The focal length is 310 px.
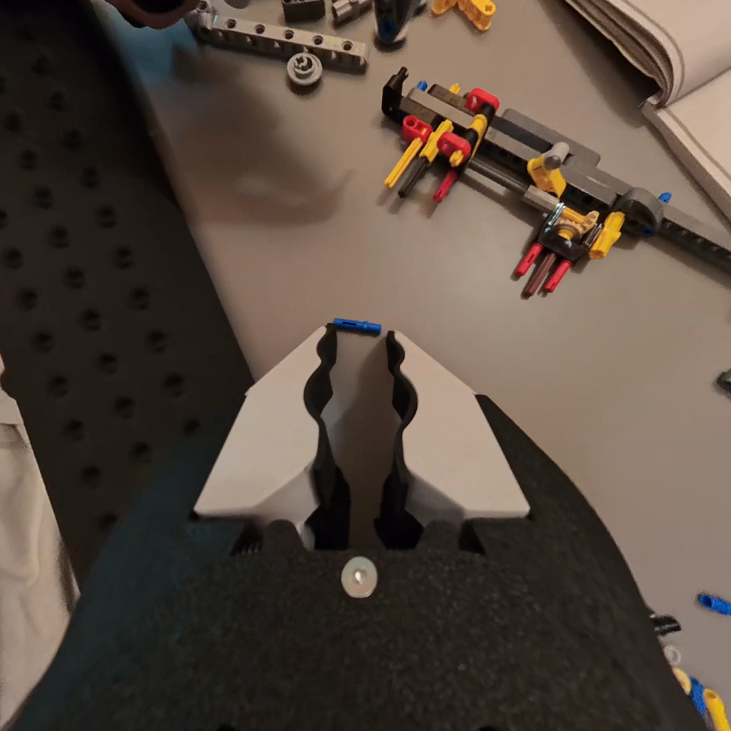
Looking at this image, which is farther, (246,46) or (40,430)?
(246,46)

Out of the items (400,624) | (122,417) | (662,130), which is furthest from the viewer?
(662,130)

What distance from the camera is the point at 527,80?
168mm

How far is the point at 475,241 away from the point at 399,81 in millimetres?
87

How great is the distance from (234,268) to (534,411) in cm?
16.9

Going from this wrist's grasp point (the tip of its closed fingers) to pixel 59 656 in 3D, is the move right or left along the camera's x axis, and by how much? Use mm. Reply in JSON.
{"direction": "left", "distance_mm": 44}

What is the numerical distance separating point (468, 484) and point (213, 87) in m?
0.23

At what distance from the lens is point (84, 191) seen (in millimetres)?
144

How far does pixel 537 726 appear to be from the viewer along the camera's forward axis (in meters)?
0.04

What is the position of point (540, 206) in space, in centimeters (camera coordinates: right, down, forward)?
(8.7, -7.9, 15.2)

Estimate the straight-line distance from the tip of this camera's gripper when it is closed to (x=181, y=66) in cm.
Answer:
18.5

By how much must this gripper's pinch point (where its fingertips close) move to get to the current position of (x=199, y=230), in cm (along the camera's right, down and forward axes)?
(-8.7, -5.6, 1.1)

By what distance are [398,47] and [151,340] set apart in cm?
20.5

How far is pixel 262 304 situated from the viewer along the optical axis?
15.9cm

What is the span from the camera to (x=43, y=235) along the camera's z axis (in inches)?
5.58

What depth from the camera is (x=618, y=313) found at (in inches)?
6.09

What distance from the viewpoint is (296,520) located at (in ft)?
0.23

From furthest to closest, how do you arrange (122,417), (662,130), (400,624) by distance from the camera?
(662,130), (122,417), (400,624)

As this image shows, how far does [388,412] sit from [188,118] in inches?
7.63

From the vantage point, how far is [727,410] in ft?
0.49

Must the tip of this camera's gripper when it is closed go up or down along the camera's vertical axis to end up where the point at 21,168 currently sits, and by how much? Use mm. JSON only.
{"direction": "up", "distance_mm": 78}

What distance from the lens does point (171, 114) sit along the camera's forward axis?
6.67 inches

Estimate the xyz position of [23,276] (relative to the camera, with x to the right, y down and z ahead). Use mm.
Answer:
(-156, -41, 140)

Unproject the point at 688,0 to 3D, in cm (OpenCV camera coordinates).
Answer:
(15.8, -17.9, 15.1)

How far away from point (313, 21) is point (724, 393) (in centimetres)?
29.2

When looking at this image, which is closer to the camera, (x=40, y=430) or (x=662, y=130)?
(x=40, y=430)

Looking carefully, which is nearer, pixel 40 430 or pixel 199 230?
pixel 40 430
